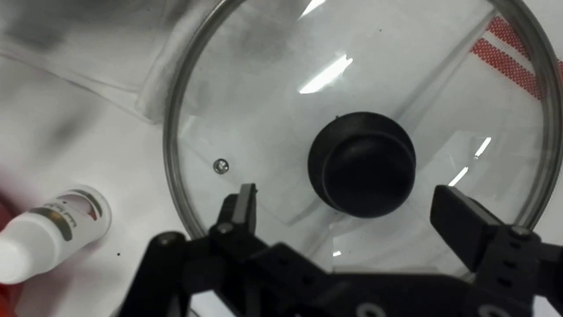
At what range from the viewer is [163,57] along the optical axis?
21.0cm

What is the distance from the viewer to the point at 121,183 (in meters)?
0.243

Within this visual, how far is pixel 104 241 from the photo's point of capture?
25.6cm

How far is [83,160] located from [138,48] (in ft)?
0.312

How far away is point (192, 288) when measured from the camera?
11.2 cm

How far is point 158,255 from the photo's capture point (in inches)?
3.91

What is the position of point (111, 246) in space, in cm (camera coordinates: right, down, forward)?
(-13.6, 6.9, 25.6)

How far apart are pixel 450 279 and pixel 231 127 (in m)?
0.163

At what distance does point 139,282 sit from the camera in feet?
0.290

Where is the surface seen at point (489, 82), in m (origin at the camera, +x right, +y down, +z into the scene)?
(0.128, -0.048, 0.199)

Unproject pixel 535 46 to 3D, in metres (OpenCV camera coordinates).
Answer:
(0.148, -0.066, 0.188)

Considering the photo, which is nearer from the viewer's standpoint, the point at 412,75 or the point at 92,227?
the point at 412,75

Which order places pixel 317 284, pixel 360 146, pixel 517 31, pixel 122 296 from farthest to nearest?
pixel 122 296 → pixel 517 31 → pixel 360 146 → pixel 317 284

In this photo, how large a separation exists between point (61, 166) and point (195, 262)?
19.4cm

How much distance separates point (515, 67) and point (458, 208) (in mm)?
116

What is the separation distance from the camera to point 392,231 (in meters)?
0.229

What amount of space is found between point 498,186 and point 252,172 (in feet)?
0.540

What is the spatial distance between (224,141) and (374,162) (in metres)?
0.107

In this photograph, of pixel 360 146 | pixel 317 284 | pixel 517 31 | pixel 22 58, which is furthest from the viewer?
pixel 22 58

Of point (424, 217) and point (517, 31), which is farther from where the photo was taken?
point (424, 217)

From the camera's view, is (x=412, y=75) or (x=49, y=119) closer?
(x=412, y=75)

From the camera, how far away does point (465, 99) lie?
7.98 inches

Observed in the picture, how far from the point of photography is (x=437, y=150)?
0.212 meters
